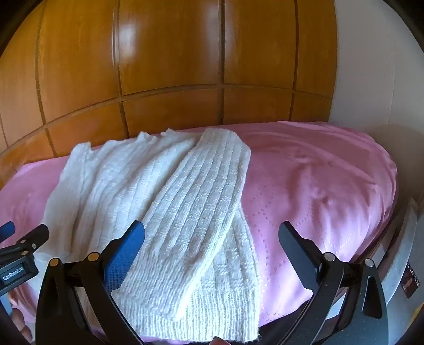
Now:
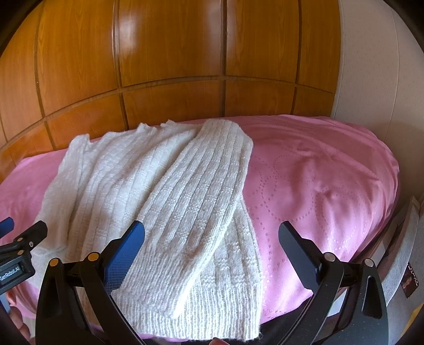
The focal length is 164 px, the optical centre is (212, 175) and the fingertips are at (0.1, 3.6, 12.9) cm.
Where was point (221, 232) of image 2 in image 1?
[220, 239]
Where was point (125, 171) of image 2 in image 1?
[127, 181]
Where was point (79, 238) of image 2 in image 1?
[83, 246]
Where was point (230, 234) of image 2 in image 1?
[229, 241]
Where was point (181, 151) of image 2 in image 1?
[181, 160]
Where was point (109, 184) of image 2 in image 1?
[111, 193]
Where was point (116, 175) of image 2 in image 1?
[118, 184]
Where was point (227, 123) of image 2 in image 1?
[225, 132]
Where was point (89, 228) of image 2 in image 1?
[93, 236]
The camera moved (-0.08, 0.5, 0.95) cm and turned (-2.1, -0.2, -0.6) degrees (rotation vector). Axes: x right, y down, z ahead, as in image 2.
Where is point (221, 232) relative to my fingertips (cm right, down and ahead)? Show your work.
In image 1: (220, 239)
Lens distortion: small
With the camera's turn undone = (220, 239) rotated by (2.1, 0.2, 0.6) degrees = (220, 232)
Parallax in x = 220 − 221 = -1 px, too small to triangulate
Depth by eye ≈ 17.4 cm
Right of the camera ≈ 1.0 cm
Down from the camera ≈ 6.4 cm
From the fingertips = (right, down, depth) − fingertips = (1.0, 6.4, 17.4) − (0.1, 3.6, 12.9) = (0.9, 2.8, 4.5) cm
Would the fingertips close on that exact spot? no
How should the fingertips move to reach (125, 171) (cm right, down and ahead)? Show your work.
In image 1: (127, 181)
Lens distortion: too large to triangulate
Depth by eye ≈ 25.0 cm
Right of the camera ≈ -14.8 cm
Down from the camera ≈ -0.7 cm
From the fingertips = (right, down, depth) − fingertips = (-14.8, -0.7, 25.0) − (0.1, 3.6, 12.9) = (-14.9, -4.3, 12.1) cm
Would the fingertips close on that exact spot? no
